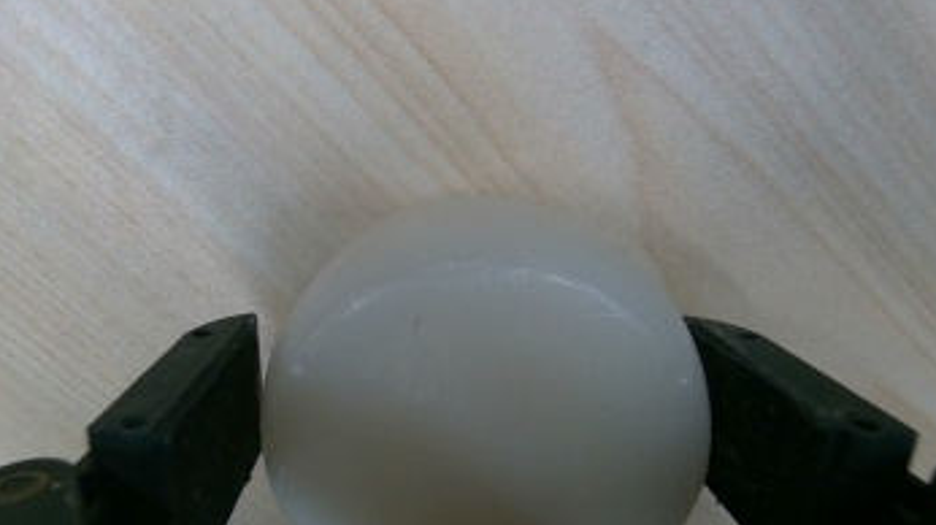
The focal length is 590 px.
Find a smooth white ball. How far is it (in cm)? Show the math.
Pixel: (485, 423)
Endpoints: (263, 412), (707, 412)
Size in the image = 707 − 263 = 444 px
Physical size ≈ 5.9 cm
Distance = focal length × physical size ÷ size in the image = 590 × 5.9 ÷ 444 = 7.8 cm
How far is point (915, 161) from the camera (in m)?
0.099
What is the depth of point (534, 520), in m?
0.078
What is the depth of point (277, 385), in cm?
7.8
